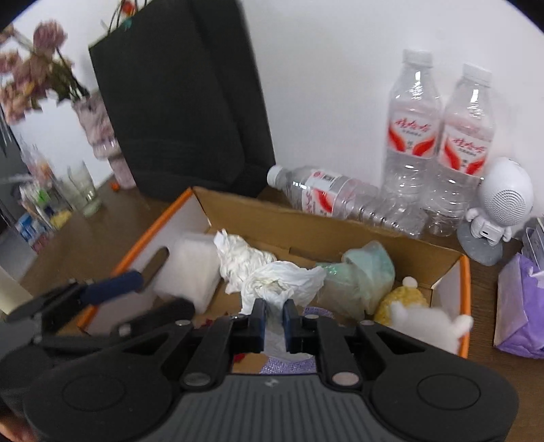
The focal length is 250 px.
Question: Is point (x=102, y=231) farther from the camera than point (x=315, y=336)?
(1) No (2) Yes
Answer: 2

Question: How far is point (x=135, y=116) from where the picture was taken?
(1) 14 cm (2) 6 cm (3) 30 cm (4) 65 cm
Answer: 3

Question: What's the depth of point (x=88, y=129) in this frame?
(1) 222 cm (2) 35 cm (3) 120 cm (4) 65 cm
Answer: 2

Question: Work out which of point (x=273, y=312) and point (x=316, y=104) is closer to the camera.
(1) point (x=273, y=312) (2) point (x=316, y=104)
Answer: 1

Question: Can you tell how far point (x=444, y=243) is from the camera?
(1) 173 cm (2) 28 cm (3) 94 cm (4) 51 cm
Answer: 2

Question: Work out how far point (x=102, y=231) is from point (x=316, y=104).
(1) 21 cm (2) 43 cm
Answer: 2

